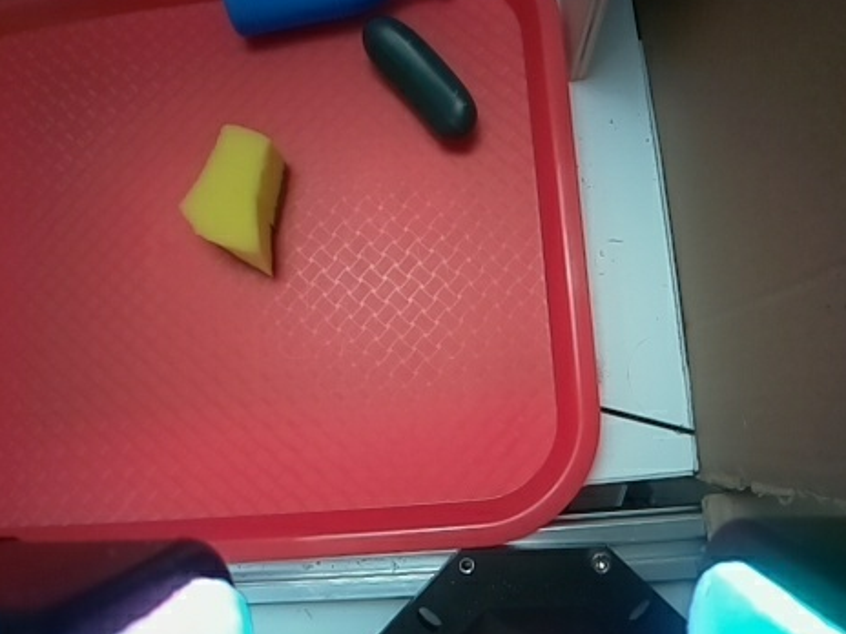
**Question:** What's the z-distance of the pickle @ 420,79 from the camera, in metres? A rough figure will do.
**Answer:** 0.30 m

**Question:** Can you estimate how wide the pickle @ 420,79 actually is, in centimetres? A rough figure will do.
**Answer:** 3 cm

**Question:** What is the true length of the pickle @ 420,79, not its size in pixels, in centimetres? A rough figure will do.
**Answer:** 8 cm

